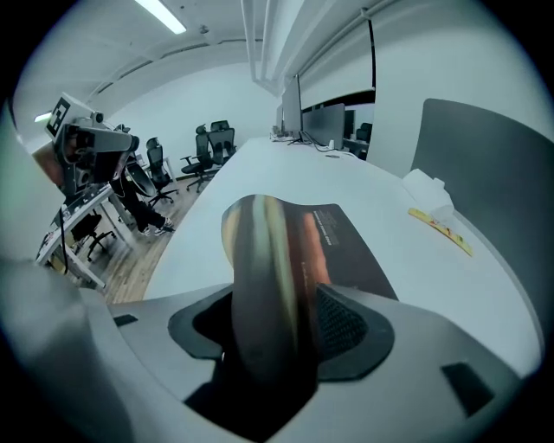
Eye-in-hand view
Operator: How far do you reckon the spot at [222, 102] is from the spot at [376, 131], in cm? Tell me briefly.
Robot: 320 centimeters or so.
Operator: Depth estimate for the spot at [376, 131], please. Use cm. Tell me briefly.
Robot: 60 centimeters.
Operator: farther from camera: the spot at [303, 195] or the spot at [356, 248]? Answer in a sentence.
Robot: I think the spot at [303, 195].
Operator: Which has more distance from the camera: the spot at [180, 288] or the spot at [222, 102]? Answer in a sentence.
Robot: My answer is the spot at [222, 102].
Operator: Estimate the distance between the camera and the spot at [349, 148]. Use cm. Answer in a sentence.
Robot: It's roughly 166 centimeters from the lens.
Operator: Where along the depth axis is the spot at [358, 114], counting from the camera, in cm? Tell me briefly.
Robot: About 205 centimeters from the camera.
